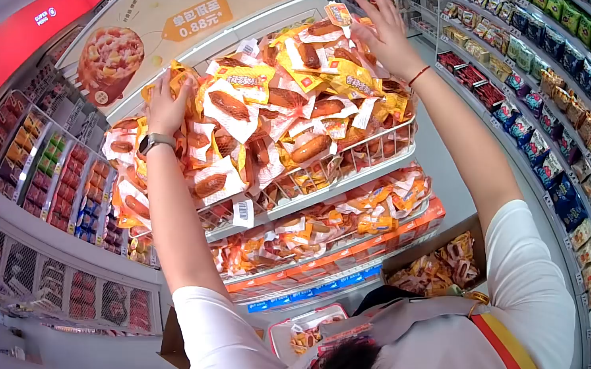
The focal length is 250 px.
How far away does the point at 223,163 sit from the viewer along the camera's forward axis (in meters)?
0.393

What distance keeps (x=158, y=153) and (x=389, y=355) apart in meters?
0.427

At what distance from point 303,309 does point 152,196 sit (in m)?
1.295

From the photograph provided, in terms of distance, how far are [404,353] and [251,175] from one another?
345 mm

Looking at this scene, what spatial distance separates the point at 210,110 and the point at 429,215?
0.789 metres

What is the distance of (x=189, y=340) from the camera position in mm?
241

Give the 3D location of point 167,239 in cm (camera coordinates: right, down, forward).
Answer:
(-18.6, 8.2, 31.7)

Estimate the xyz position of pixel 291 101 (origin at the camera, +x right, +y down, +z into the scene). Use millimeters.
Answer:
(-6, -124, 352)

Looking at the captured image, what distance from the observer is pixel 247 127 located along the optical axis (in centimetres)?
35.5

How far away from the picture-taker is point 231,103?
13.51 inches

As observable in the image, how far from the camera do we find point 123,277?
1542 millimetres

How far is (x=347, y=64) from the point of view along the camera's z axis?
0.345 meters

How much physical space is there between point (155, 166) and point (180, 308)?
0.713 feet

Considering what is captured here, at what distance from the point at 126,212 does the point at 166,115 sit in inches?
9.63

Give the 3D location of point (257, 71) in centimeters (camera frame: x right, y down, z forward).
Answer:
(-5.9, -17.9, 35.4)

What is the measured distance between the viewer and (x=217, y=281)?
334mm

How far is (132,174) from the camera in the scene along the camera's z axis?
1.501ft

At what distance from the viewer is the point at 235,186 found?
397 mm
